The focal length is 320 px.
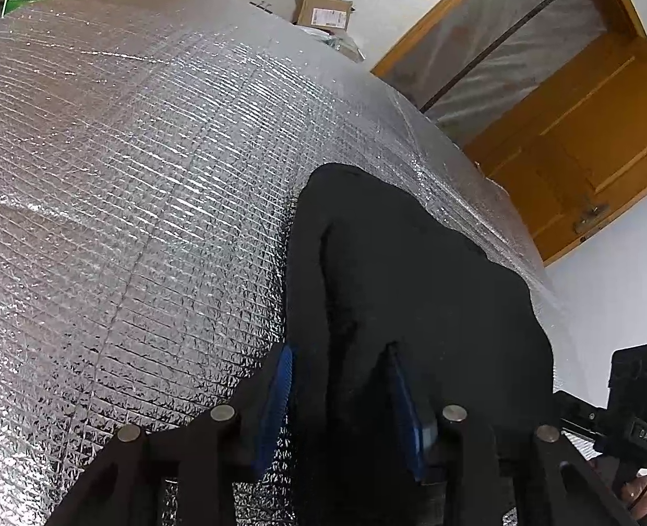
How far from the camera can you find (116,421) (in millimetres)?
76

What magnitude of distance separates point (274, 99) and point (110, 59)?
0.139 metres

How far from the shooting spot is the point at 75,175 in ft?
0.349

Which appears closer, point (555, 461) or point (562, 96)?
point (555, 461)

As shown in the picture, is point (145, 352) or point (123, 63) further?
point (123, 63)

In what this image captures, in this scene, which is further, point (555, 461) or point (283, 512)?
point (283, 512)

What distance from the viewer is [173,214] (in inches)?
5.15

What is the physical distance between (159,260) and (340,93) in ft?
1.036

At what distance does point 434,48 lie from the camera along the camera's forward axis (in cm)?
133.3

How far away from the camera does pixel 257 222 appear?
16.0cm

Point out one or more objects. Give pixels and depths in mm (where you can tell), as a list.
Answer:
- orange wooden door (598, 140): 919 mm
- black garment (426, 297)

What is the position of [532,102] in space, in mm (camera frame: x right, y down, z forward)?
(1184, -932, 1377)

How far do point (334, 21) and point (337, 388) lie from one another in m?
1.302

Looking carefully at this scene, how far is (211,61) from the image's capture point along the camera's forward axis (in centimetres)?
21.8

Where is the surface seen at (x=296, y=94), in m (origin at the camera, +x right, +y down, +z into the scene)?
(-0.027, -0.155, 0.266)

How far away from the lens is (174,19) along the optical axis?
0.231 m

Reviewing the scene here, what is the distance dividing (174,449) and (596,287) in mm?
1316

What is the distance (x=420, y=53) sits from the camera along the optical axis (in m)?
1.365
